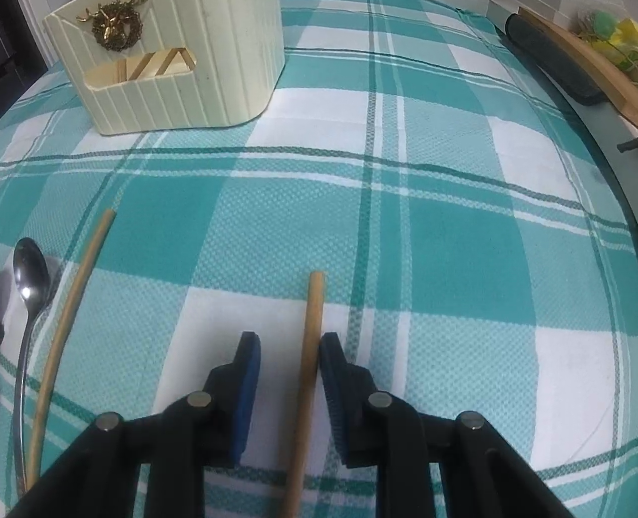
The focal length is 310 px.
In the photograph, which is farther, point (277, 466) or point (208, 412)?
point (277, 466)

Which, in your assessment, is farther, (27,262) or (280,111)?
(280,111)

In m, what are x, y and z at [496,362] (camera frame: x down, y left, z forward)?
(0.048, -0.086, 0.122)

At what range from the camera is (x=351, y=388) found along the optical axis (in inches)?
3.44

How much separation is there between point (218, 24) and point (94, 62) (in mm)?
97

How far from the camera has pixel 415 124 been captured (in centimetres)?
20.0

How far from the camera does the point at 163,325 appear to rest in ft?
0.420

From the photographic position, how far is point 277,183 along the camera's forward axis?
0.554 feet

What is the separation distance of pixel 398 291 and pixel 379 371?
3.8 centimetres

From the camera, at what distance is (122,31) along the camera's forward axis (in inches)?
4.60

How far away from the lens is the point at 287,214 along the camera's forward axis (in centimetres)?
15.9

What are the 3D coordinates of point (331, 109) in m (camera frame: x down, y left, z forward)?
(-0.109, -0.011, 0.205)

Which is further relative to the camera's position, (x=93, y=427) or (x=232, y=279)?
(x=232, y=279)

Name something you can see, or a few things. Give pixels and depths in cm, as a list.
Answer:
- teal checked cloth (443, 234): 15.5 cm
- wooden chopstick (310, 339): 12.7 cm

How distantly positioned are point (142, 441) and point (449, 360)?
0.122m

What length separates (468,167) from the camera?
181 mm

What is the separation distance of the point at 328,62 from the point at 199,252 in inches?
8.66

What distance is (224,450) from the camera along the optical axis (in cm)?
6.3
